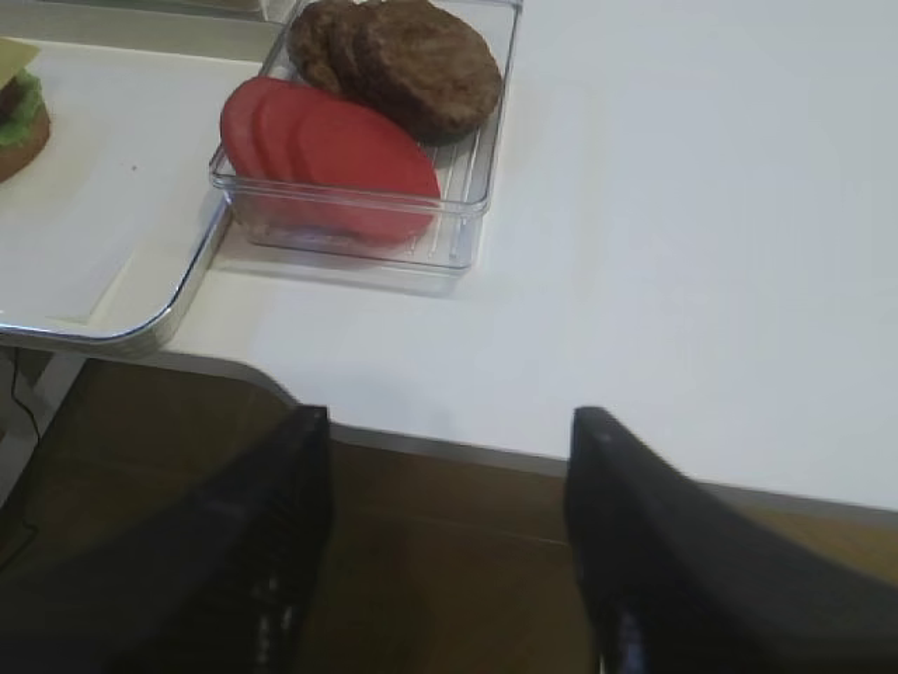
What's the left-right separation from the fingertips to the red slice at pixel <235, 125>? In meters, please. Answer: That's 0.104 m to the left.
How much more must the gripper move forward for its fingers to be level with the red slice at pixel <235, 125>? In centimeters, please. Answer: 24.1 cm more.
